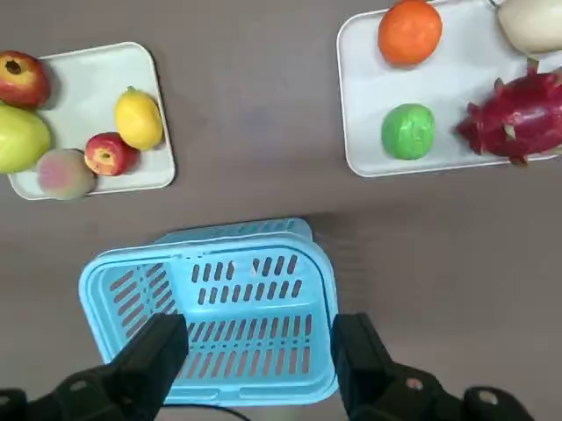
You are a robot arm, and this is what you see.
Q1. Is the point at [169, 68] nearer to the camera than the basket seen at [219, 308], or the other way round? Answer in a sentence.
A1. It looks like the point at [169, 68] is nearer.

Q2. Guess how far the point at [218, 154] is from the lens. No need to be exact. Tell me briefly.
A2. 0.53 m from the camera.

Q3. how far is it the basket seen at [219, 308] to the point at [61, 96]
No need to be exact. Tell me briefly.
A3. Somewhere around 0.44 m.

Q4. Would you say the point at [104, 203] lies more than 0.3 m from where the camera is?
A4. Yes

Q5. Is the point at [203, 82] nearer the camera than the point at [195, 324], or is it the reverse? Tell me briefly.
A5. Closer: the point at [203, 82]

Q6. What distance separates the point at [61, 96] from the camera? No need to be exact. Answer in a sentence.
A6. That's 0.54 m.

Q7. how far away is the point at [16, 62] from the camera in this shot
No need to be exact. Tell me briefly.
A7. Approximately 0.47 m.

